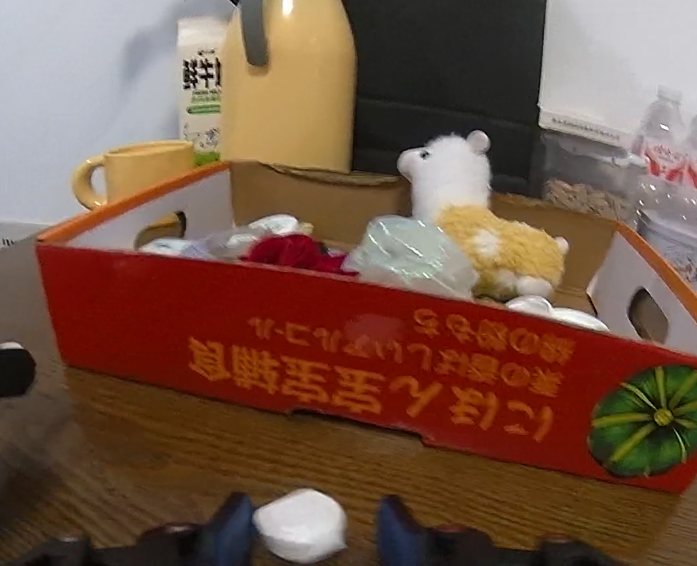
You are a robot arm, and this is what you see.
Query: How far is the box seen at (383, 368) from me, looking through this camera (millimeters)?
Result: 188
Query: From this vantage point, how far off is the point at (482, 113) (millimeters)?
Result: 525
Query: What's the camera depth reading for the point at (449, 480) (millimeters)?
Result: 183
Query: Give the depth of the point at (154, 462) relative to the camera. I need it in millimeters.
Result: 178
Query: What is the Euclidean distance between the point at (482, 113) and the box seen at (383, 368) (millimeters)?
Result: 428
